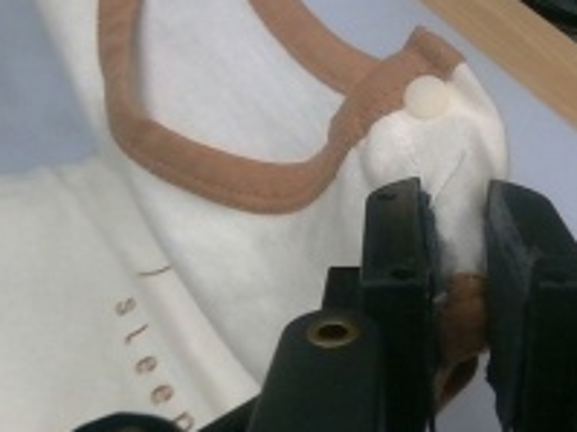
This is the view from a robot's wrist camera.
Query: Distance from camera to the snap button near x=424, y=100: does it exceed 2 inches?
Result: yes
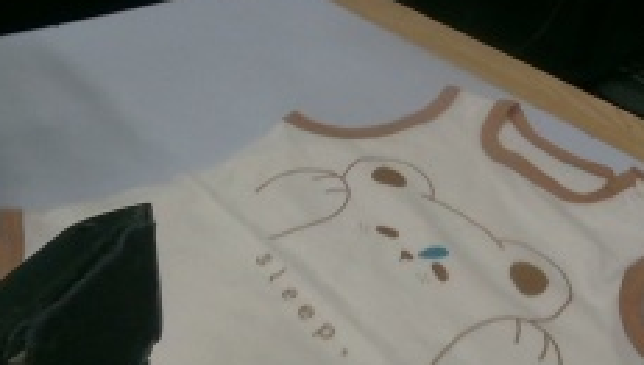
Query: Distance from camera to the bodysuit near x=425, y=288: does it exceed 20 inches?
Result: no
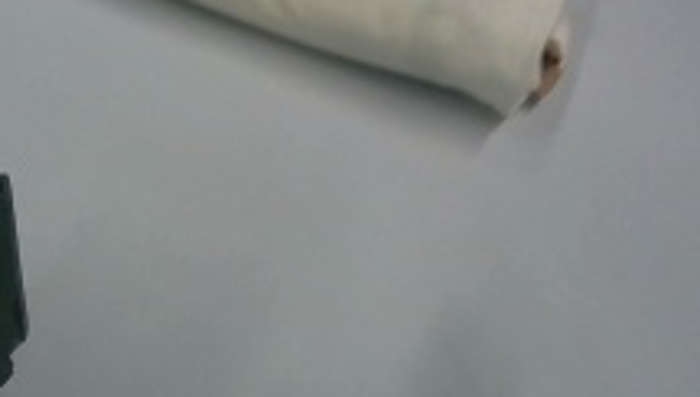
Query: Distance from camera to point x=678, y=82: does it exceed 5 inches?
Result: yes
